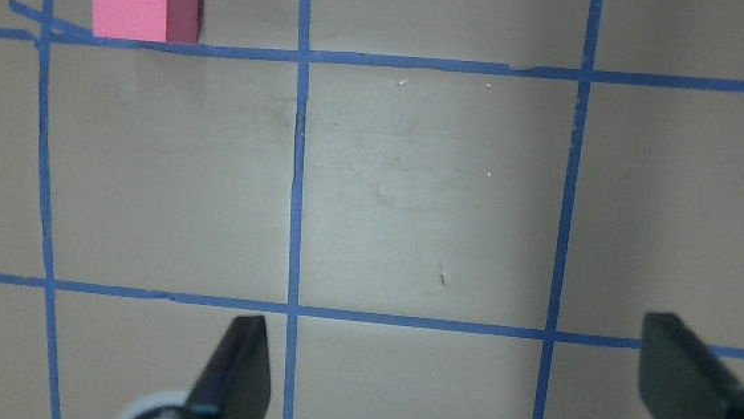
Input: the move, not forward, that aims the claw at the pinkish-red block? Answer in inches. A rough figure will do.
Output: The offset is 9 inches to the left and 4 inches up.
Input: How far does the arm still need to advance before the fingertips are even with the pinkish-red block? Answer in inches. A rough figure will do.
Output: 14 inches more.
